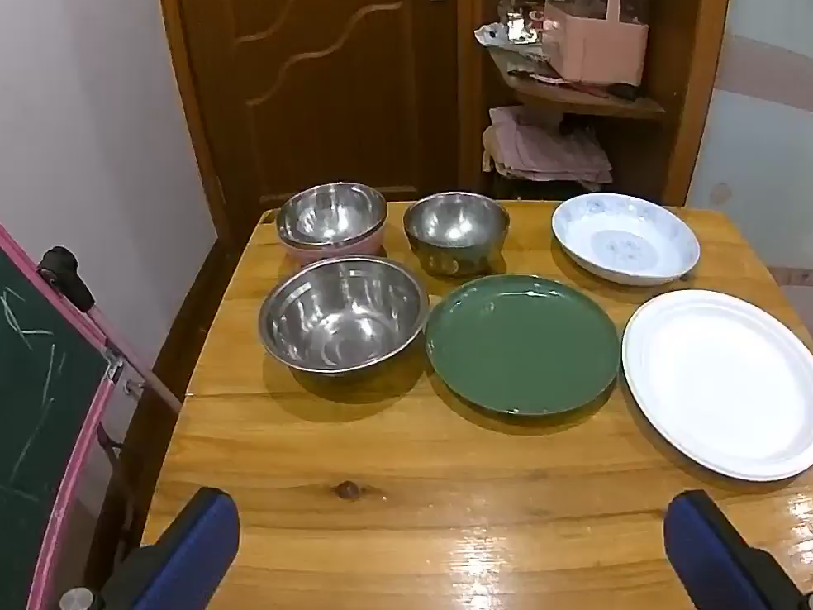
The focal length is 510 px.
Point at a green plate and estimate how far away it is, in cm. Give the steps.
Location: (520, 343)
Opposite edges: (426, 347), (620, 347)
Size in the image = 620 - 426 = 194 px
Real size ~ 17.7 cm
Depth = focal length * real size / size in the image = 510 * 17.7 / 194 = 46.5 cm
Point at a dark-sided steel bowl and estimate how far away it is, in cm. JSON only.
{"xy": [455, 229], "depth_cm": 55.0}
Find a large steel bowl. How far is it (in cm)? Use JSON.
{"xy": [341, 313], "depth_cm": 48.5}
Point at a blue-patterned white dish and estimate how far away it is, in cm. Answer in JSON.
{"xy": [625, 239], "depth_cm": 58.6}
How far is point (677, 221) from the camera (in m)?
0.575
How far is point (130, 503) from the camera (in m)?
1.009
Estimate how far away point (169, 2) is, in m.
1.057
